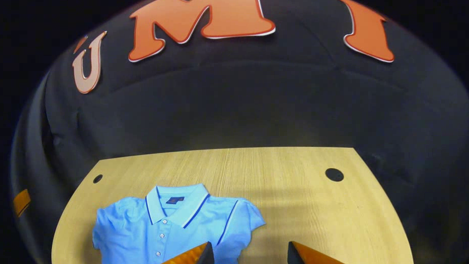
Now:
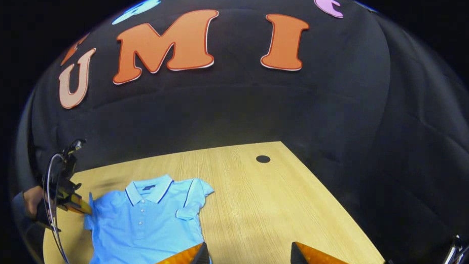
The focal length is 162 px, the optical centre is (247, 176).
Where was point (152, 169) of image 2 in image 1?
[184, 170]
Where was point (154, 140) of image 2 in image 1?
[190, 131]
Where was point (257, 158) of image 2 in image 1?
[327, 172]
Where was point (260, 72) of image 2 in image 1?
[344, 55]
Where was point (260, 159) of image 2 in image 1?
[331, 174]
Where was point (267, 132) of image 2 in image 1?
[339, 135]
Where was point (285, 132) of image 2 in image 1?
[361, 137]
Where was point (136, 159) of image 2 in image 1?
[168, 151]
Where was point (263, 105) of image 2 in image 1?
[344, 99]
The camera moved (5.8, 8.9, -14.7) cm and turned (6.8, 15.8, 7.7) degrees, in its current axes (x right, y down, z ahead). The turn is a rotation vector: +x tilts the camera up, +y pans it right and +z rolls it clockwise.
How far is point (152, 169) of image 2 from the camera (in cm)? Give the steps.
In image 1: (184, 170)
Lens distortion: too large to triangulate
Depth ≈ 51.8 cm
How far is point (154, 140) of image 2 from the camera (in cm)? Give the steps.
In image 1: (190, 131)
Lens distortion: too large to triangulate
Depth ≈ 53.5 cm
